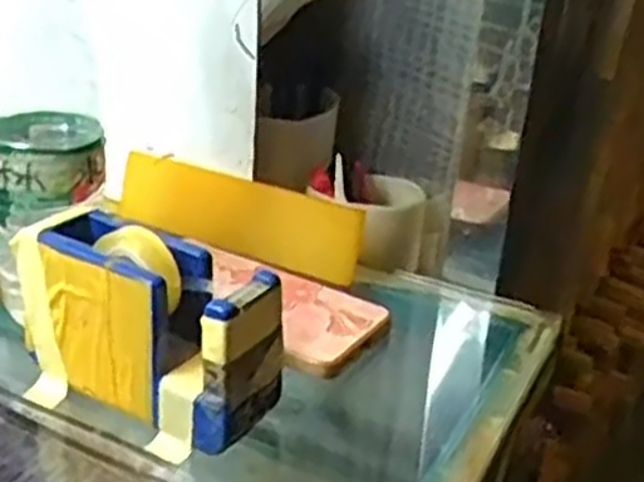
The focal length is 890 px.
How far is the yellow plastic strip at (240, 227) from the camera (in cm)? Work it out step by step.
Edges: (122, 183), (360, 251)
Real span ≈ 17.1 cm
Span in pixels = √((360 − 122)² + (251 − 183)²) = 248 px
Depth = focal length × real span ÷ span in pixels = 890 × 17.1 ÷ 248 = 61.4 cm
